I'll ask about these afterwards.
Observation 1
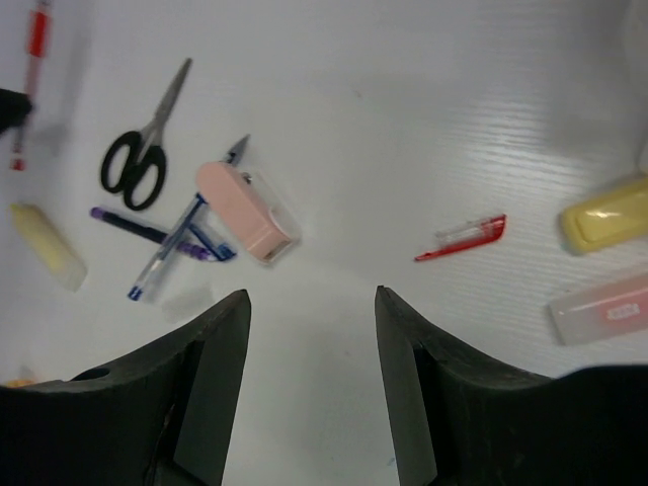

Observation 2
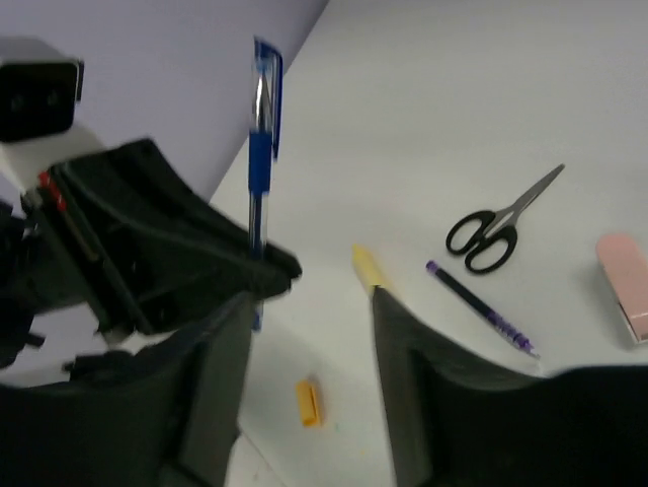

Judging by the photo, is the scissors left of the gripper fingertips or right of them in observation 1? left
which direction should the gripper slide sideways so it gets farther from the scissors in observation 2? left
